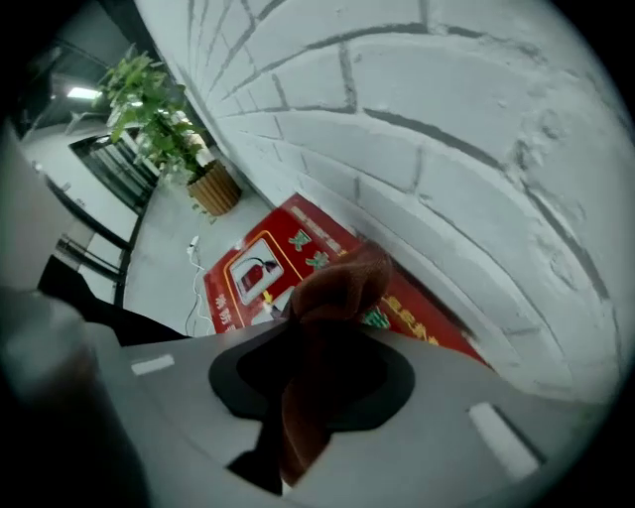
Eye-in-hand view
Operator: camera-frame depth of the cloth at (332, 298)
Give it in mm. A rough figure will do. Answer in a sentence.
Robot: That's 97 mm.
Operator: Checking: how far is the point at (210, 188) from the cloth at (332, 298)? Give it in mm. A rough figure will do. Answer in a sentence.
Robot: That's roughly 1454 mm.
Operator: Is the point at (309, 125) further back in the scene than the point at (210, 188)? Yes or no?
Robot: no
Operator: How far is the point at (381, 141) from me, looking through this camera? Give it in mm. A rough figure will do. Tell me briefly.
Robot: 122 mm, roughly.
